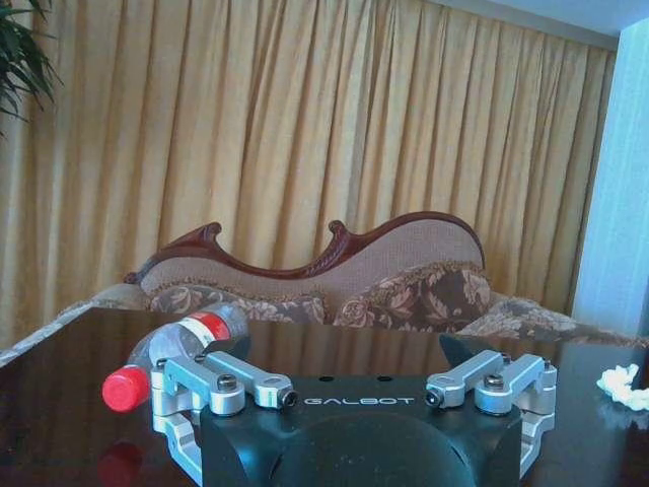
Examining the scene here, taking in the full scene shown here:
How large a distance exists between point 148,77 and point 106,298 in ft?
4.191

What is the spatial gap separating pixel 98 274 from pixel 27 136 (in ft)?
2.551

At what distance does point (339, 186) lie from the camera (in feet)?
7.755

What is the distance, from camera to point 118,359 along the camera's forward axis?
440mm

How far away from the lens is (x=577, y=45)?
269.1 cm

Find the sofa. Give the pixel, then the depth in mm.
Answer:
[336, 278], 1865 mm

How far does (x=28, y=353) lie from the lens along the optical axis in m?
0.424

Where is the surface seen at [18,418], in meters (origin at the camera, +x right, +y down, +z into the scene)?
(-0.243, 0.135, 0.314)

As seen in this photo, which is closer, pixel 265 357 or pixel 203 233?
pixel 265 357

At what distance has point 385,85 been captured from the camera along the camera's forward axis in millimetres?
2420

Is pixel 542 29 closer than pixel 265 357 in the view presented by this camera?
No

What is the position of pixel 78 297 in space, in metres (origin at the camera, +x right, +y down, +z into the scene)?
(-1.344, 0.267, 2.156)

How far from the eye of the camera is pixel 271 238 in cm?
234.2

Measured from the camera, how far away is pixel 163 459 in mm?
289

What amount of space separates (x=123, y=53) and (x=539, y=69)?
100.66 inches

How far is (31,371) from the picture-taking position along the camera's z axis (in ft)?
1.275

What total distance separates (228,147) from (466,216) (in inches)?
61.06

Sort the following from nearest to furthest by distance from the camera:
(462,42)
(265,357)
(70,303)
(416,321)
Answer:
(265,357)
(416,321)
(70,303)
(462,42)
